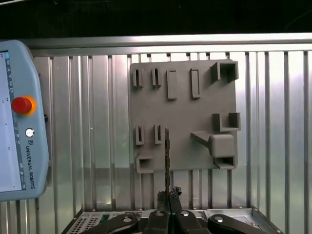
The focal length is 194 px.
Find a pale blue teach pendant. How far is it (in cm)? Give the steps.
Pixel: (19, 161)
Opposite edges: (24, 44), (24, 199)
Size in the image = 199 - 44 = 155 px
Actual size ≈ 28.7 cm
Depth = focal length · actual size / size in the image = 194 · 28.7 / 155 = 35.9 cm
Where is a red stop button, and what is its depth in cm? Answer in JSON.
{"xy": [22, 104], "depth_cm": 32.8}
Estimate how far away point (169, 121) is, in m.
0.383
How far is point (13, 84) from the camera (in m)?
0.348
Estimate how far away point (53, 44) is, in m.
0.387
